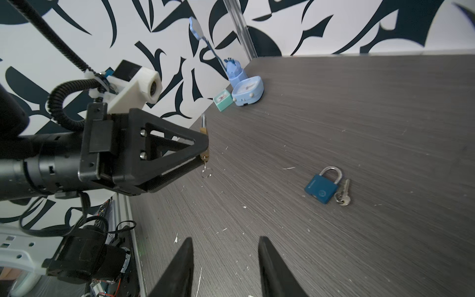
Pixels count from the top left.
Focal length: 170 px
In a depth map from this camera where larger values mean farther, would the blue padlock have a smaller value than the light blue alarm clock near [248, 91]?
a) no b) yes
b

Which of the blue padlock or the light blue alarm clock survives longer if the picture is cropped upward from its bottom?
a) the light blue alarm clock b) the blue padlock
a

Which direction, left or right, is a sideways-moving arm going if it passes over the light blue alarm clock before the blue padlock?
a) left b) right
b

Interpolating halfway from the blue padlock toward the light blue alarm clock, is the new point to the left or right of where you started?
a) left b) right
a

